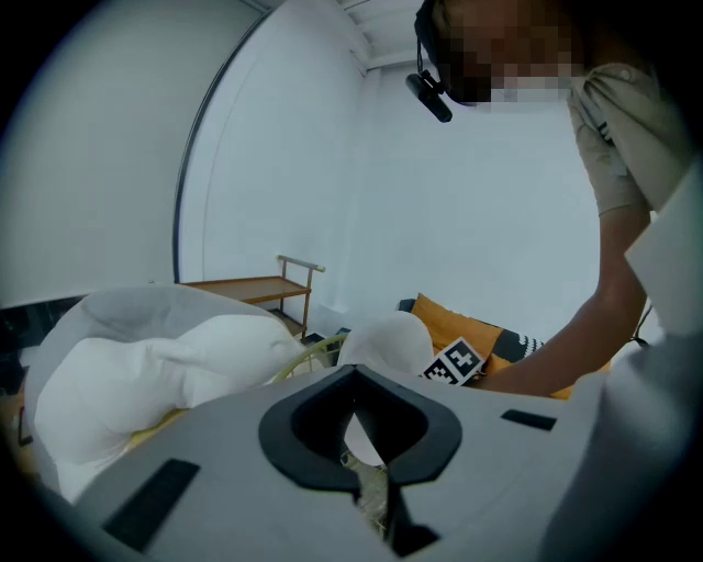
Q1. the depth at the surface at (289, 131)? (in m) Number only.
A1. 0.756

Q2. How far are the surface at (287, 212) and the surface at (339, 139) from each other? (in m) Number only.
A2. 0.769

Q3. Is the surface at (482, 306) at less than 0.4 metres from the camera? Return a boolean.
A3. false

Q4. What's the range from the camera to the surface at (350, 209)? (in m) Number only.
A4. 1.284

